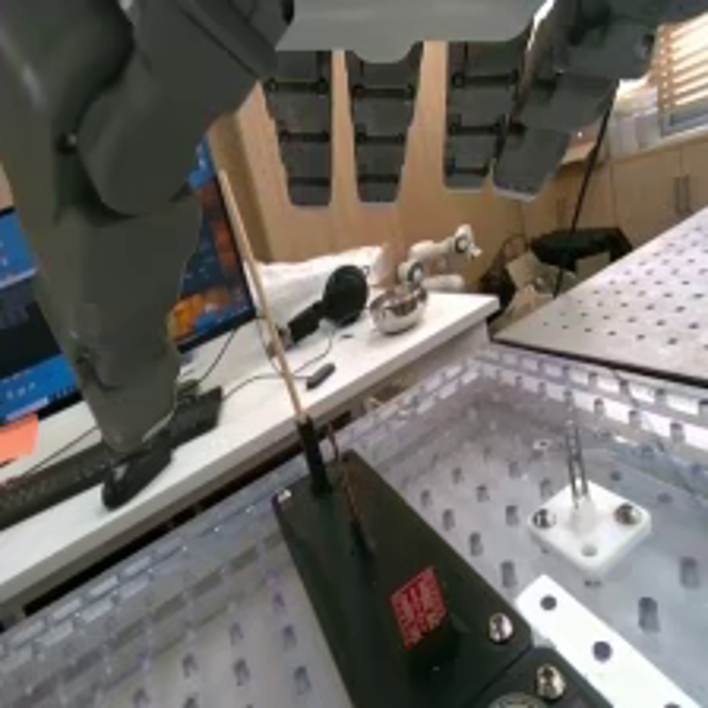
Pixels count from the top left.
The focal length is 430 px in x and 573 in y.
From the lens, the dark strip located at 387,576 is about 8.5 in away.
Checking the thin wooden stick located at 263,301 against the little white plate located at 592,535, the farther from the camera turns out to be the thin wooden stick.
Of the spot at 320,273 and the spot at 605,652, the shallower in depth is the spot at 605,652.
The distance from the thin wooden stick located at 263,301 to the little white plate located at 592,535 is 8.2 in.
